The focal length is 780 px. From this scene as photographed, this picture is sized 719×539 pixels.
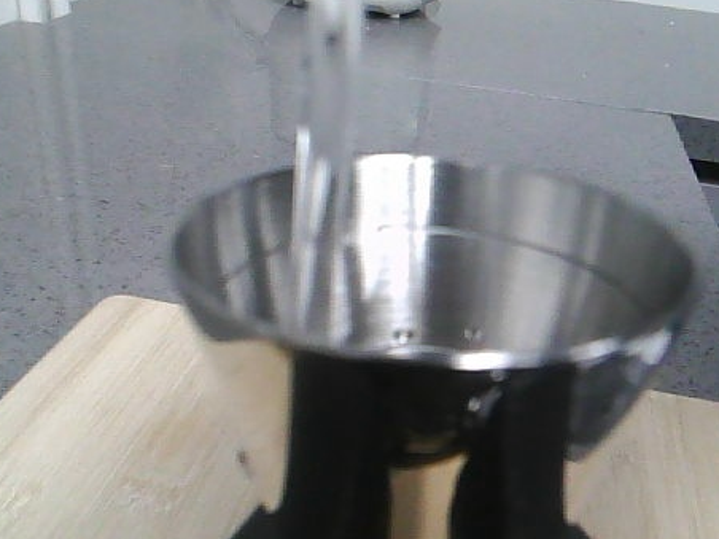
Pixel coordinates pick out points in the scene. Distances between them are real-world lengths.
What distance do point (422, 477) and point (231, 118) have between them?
1.821 feet

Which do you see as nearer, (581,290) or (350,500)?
(350,500)

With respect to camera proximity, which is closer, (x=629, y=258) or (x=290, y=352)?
(x=290, y=352)

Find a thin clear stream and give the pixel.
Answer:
[326, 137]

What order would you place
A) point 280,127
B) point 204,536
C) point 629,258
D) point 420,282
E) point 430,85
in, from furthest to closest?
point 430,85, point 280,127, point 204,536, point 420,282, point 629,258

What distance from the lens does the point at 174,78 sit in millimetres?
674

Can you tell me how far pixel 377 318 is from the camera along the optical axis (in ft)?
0.618

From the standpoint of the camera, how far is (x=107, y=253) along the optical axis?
408 mm

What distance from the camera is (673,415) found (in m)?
0.292

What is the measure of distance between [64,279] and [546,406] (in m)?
0.354

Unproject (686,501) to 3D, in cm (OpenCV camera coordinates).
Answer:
(10.8, 7.7, 25.4)

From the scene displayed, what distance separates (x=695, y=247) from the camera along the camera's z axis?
46.9 cm

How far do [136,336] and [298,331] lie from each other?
144 millimetres

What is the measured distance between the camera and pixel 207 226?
0.162m

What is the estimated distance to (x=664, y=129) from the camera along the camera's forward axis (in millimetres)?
667

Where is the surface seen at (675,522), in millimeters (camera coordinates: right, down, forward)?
(101, 81, 246)

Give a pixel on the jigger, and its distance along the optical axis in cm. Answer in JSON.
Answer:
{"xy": [433, 328], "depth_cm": 19.6}

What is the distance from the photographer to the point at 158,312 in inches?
13.03

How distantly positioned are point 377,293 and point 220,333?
2.74 inches
